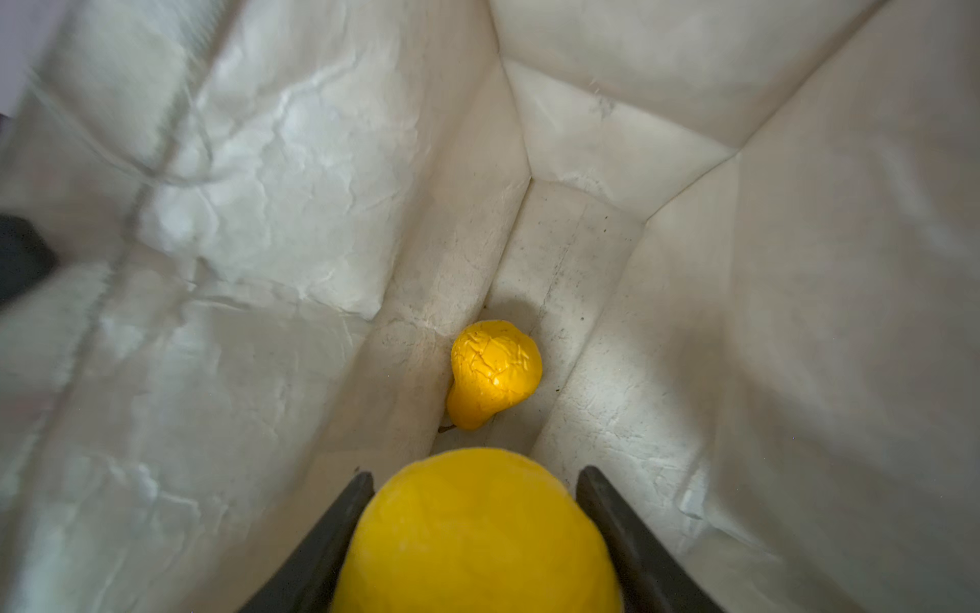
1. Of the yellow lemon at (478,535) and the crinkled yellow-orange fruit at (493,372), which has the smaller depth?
The yellow lemon.
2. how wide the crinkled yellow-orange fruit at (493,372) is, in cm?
About 7.4 cm.
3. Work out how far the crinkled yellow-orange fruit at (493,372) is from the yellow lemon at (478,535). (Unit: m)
About 0.179 m.
